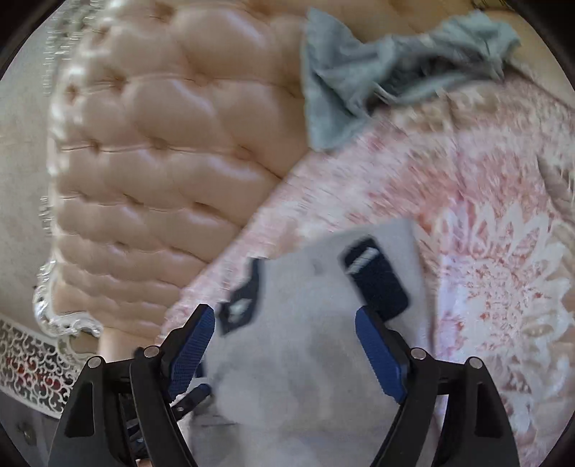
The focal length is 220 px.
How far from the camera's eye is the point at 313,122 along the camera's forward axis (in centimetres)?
24.5

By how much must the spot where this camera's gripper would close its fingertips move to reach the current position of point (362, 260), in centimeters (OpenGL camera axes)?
(5.2, 2.7, -1.5)

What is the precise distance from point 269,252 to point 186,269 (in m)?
0.301

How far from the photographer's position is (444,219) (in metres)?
0.119

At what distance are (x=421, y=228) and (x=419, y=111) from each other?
0.141 m

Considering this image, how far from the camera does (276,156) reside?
1.126ft

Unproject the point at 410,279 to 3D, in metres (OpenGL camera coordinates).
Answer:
(0.075, -0.020, -0.115)

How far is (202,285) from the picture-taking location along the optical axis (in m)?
0.444

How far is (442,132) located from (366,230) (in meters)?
0.120

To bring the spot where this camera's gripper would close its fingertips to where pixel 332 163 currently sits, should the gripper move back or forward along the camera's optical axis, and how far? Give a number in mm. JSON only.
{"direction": "forward", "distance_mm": 122}

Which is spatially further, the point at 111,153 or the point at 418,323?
the point at 111,153

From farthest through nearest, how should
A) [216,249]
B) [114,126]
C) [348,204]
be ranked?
[216,249] > [114,126] > [348,204]

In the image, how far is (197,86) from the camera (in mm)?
250

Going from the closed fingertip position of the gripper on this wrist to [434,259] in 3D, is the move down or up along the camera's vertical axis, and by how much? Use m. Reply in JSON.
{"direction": "up", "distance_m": 0.028}

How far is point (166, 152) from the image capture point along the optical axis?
307 mm

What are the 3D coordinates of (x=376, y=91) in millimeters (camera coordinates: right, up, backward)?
(104, 175, -188)

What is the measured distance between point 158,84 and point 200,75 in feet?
0.232

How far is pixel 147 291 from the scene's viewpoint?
1.766 feet

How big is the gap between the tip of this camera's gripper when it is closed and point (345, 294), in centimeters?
4.3

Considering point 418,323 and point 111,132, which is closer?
point 418,323

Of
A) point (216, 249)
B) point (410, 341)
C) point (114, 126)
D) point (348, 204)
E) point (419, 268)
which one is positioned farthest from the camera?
point (216, 249)

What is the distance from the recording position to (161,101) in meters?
0.251

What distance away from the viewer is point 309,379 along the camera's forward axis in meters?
0.138

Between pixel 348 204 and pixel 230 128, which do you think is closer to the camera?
pixel 348 204

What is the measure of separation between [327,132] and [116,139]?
13.95 inches

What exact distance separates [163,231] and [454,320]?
472 millimetres

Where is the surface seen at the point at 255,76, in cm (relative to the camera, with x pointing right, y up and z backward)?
(-4.4, 25.2, -25.5)
